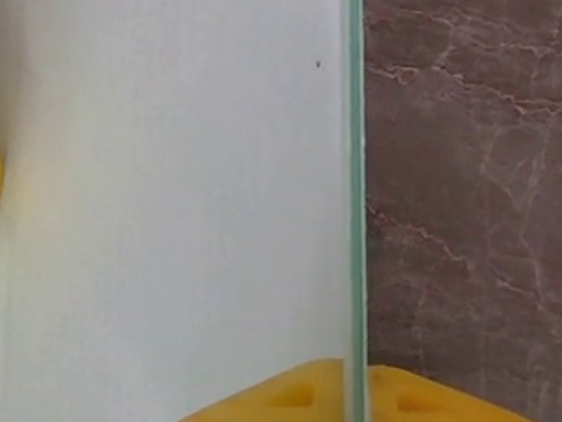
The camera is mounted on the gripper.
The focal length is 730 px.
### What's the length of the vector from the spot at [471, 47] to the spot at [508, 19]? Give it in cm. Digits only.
1.5

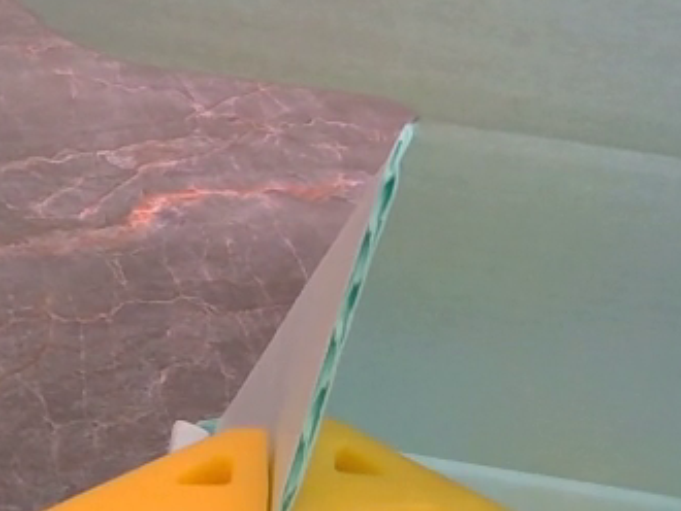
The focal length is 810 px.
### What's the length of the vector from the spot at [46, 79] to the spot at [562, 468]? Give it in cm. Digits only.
22.6

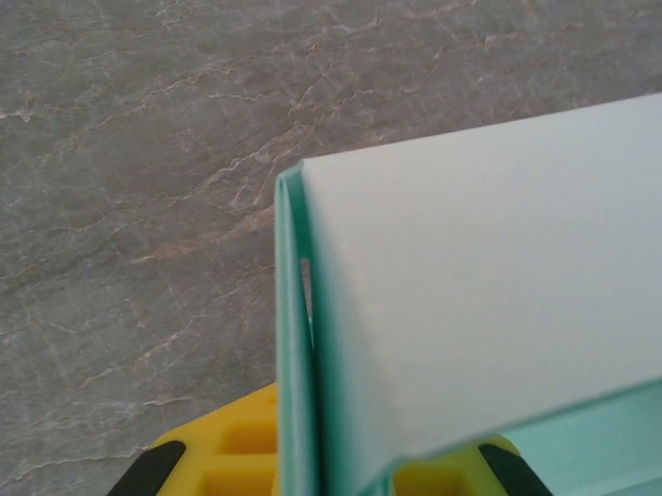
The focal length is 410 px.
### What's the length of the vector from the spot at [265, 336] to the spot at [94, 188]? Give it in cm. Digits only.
13.5

